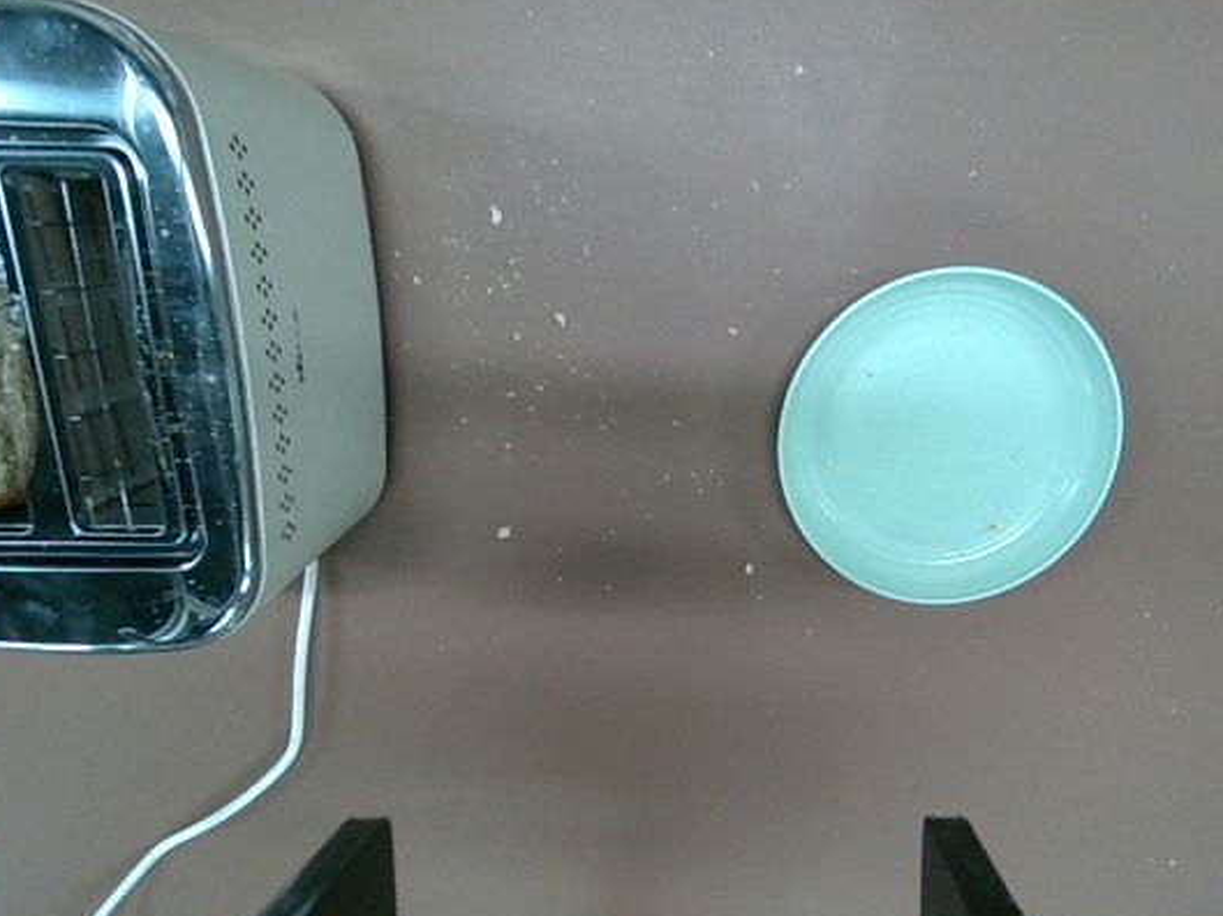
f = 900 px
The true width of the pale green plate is 7.9 in.
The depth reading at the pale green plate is 20.9 in.
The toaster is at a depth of 15.3 in.
